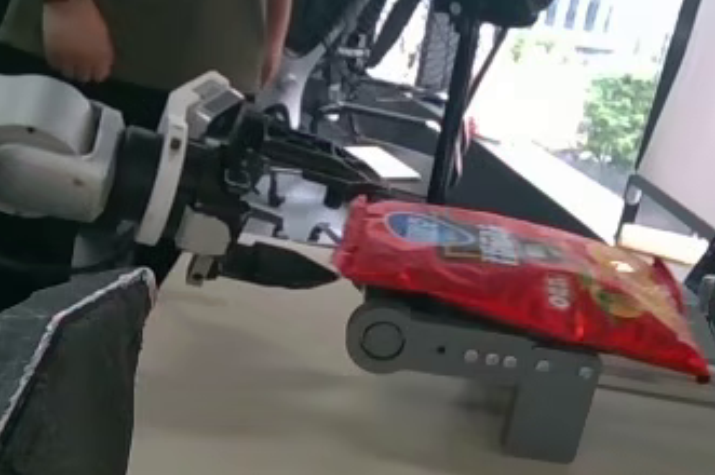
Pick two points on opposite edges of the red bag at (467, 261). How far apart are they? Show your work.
Real size ≈ 19.2 cm
Endpoints: (345, 228), (685, 322)
Apparent size = √((685 - 345)² + (322 - 228)²) = 353 px
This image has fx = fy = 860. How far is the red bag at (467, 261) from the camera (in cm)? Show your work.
Depth = focal length × real size / apparent size = 860 × 19.2 / 353 = 46.8 cm
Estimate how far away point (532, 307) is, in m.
0.441
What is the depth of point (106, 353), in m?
0.086
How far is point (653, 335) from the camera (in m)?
0.447
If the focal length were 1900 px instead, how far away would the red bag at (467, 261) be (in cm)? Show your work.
Depth = focal length × real size / apparent size = 1900 × 19.2 / 353 = 103.3 cm
